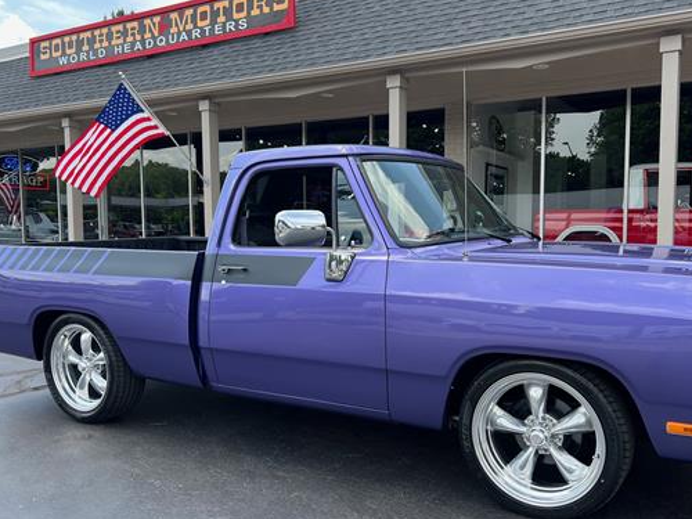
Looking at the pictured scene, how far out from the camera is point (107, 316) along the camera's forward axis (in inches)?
180

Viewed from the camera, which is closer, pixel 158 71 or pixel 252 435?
pixel 252 435

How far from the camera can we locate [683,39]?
6982 mm

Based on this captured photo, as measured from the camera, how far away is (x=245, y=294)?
153 inches

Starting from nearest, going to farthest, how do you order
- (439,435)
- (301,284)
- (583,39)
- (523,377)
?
(523,377), (301,284), (439,435), (583,39)

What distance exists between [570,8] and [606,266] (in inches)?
220

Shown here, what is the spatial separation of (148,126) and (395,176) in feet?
17.9

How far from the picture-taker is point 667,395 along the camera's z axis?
2721 mm

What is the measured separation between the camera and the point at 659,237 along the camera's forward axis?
7.12 m

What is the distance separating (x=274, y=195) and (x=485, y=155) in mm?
7560

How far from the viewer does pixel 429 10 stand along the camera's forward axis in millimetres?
8835

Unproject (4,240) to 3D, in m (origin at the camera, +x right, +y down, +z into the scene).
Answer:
(-9.25, -0.51, 17.90)

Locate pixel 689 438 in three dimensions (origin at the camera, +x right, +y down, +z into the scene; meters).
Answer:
(1.50, 0.78, 2.73)

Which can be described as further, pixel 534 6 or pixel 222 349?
pixel 534 6

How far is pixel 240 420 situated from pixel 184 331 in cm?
115

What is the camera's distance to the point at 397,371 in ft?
11.0

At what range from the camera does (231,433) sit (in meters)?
4.65

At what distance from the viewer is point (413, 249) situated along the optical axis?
11.5ft

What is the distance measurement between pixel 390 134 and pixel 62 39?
8.00 m

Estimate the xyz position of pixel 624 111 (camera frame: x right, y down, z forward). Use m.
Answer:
(4.28, -2.27, 9.77)

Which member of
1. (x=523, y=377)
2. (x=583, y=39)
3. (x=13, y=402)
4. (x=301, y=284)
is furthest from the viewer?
(x=583, y=39)

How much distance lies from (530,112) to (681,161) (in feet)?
8.02
